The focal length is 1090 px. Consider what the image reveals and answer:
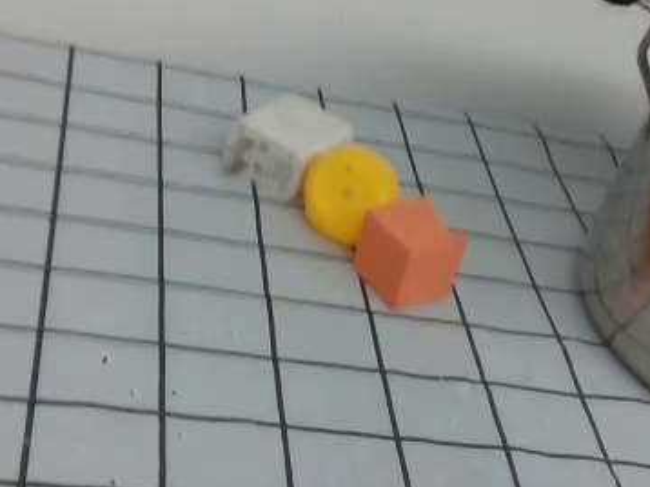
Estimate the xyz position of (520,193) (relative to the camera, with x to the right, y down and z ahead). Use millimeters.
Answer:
(114, -29, 644)

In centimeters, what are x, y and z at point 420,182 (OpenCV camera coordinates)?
(5.4, -3.4, 62.3)

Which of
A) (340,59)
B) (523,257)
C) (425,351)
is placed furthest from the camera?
(340,59)

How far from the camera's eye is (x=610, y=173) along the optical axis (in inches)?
27.45

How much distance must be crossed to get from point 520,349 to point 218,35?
28.0cm

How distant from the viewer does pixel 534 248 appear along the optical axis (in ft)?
1.959

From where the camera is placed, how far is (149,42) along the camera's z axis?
2.181ft

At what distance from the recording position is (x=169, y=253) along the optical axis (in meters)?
0.503

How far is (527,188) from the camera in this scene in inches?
25.71

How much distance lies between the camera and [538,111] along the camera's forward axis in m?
0.745

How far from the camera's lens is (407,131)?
671 mm

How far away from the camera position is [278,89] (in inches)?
26.42

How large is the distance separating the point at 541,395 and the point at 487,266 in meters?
0.097

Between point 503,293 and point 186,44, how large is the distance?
0.254 m

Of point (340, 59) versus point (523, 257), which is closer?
point (523, 257)

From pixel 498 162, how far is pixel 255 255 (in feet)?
0.691

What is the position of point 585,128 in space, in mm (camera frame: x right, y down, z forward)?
(175, -77, 744)

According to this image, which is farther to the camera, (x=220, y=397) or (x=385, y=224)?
(x=385, y=224)

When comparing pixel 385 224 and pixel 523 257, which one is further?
pixel 523 257

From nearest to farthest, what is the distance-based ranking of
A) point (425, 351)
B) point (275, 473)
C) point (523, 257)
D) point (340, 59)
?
point (275, 473) → point (425, 351) → point (523, 257) → point (340, 59)

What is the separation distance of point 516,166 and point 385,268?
19.2 centimetres

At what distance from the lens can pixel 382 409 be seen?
0.454 m

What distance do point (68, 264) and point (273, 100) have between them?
8.56 inches
